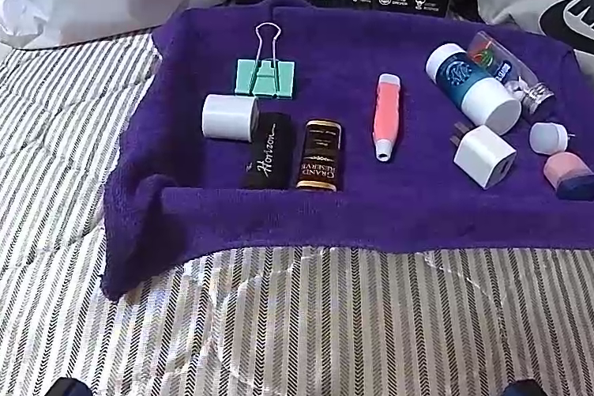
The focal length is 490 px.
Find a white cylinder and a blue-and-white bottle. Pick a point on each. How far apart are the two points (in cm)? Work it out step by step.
White cylinder: pixel (227, 115), depth ≈ 28.5 cm
Blue-and-white bottle: pixel (469, 84), depth ≈ 31.0 cm
Difference in the image plane ≈ 16.5 cm
Depth difference = 31.0 - 28.5 = 2.5 cm
Distance = √(difference in the image plane² + depth difference²) = √(16.5² + 2.5²) = 16.7 cm
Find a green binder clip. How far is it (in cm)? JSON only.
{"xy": [265, 73], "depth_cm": 32.8}
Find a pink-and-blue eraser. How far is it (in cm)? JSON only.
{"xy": [569, 178], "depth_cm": 27.8}
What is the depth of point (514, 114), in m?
0.31
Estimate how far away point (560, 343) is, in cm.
23.3
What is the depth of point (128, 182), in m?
0.23
